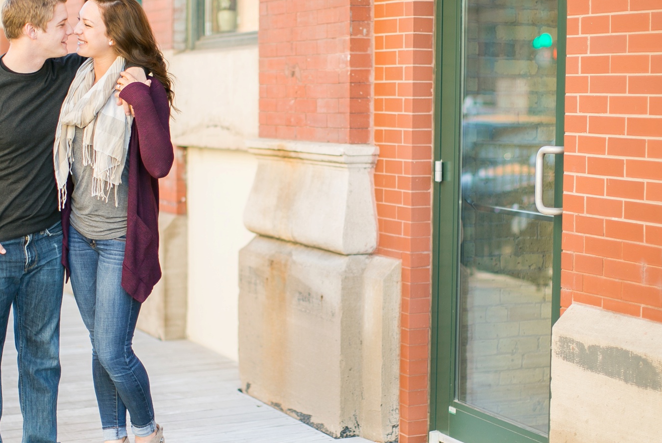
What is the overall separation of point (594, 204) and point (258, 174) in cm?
242

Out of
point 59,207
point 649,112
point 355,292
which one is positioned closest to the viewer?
point 649,112

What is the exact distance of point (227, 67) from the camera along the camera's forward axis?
692cm

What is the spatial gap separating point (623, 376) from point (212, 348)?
3.97m

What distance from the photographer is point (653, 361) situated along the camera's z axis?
3.69 m

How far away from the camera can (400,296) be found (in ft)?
17.0

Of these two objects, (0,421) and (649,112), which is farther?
(0,421)

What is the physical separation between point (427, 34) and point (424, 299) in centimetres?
124

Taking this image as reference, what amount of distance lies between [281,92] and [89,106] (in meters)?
1.78

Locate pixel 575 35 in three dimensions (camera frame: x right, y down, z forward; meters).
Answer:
(0.91, -0.69, 4.10)

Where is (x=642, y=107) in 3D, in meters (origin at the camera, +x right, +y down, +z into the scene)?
(1.07, -0.39, 3.81)

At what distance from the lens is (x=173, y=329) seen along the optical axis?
7672 mm

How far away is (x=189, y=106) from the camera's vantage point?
24.4ft

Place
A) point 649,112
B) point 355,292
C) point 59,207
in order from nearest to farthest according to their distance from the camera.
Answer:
point 649,112 < point 59,207 < point 355,292

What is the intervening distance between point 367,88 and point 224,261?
2.30 m

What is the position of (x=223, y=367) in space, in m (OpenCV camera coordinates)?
(-0.67, 0.91, 6.83)

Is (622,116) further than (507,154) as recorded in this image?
No

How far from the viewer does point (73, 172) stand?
4416 mm

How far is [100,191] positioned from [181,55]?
3403 millimetres

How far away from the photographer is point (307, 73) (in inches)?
221

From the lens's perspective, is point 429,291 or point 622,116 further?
point 429,291

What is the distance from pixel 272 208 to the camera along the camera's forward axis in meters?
5.83

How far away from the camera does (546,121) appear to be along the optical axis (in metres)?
4.56
